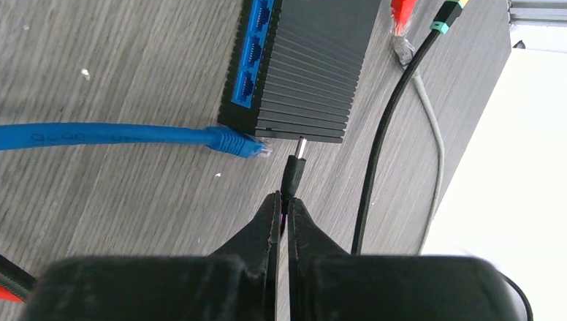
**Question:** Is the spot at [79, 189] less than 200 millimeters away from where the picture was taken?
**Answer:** yep

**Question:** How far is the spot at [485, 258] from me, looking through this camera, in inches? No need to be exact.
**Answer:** It's roughly 17 inches from the lens.

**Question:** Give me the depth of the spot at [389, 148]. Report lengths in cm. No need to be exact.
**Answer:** Approximately 29 centimeters.

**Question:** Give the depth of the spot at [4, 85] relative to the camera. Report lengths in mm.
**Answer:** That's 94 millimeters.

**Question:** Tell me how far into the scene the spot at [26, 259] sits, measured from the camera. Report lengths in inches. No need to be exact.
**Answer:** Roughly 4 inches.

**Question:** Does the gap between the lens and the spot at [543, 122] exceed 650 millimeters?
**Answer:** nope

